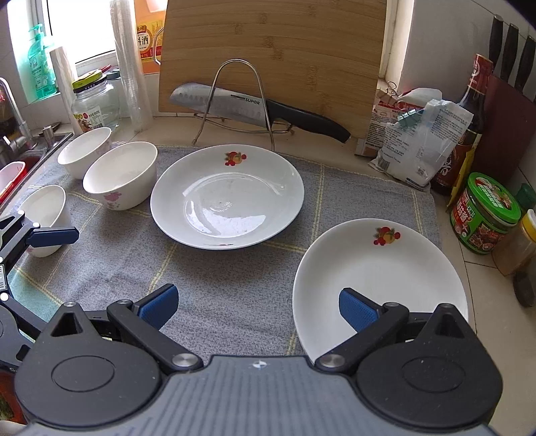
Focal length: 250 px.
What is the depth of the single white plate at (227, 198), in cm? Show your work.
Physical size ~ 18.0 cm
Opposite edges: (150, 202), (304, 192)
Size in the image = sqrt((304 - 150)**2 + (202 - 192)**2) = 154 px
Distance = focal length * physical size / size in the image = 250 * 18.0 / 154 = 29.2 cm
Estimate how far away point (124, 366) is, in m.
0.047
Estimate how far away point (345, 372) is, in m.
0.051
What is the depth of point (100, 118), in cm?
41.7
